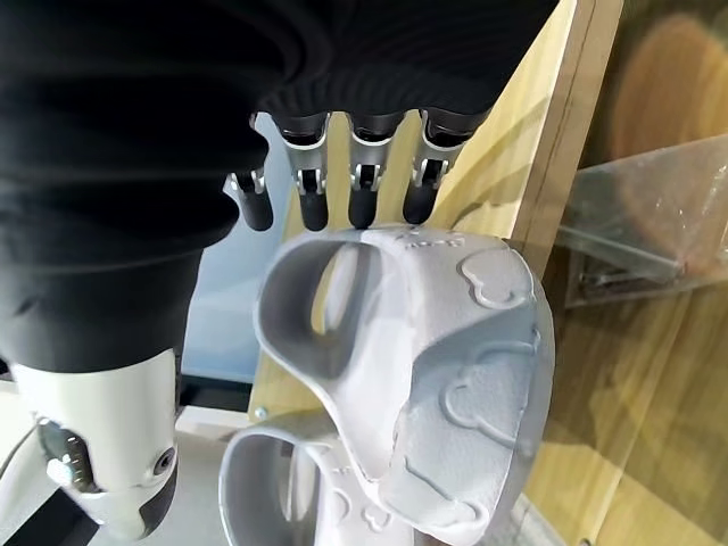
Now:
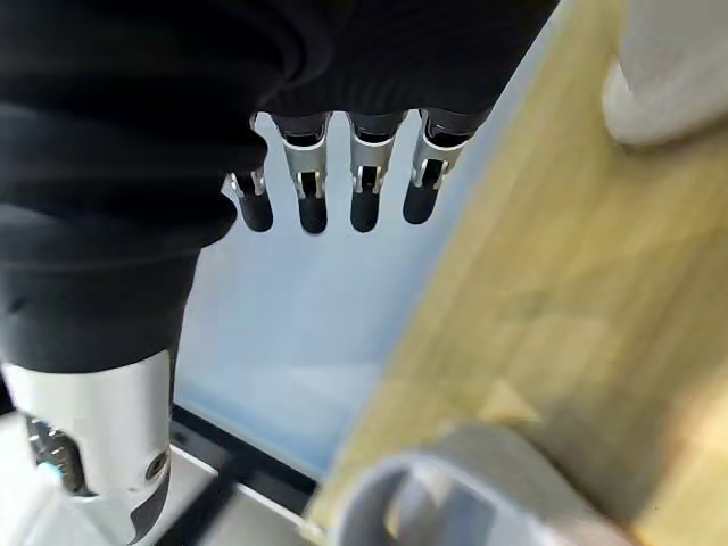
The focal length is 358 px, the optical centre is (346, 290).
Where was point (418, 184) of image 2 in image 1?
on the gripper
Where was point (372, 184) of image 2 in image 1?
on the gripper
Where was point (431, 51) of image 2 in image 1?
on the gripper
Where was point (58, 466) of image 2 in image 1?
on the gripper
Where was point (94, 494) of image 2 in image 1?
on the gripper
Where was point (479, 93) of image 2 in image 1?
on the gripper
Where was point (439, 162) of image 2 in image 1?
on the gripper
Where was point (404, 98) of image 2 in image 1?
on the gripper
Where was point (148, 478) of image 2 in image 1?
on the gripper
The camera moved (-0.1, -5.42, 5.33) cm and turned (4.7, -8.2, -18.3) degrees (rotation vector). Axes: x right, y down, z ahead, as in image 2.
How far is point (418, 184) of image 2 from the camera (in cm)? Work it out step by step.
Match in image 1: it moves with the camera, so can't triangulate
Depth by eye ~ 14.3 cm
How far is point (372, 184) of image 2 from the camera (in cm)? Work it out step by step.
Match in image 1: it moves with the camera, so can't triangulate
Depth by eye ~ 14.9 cm
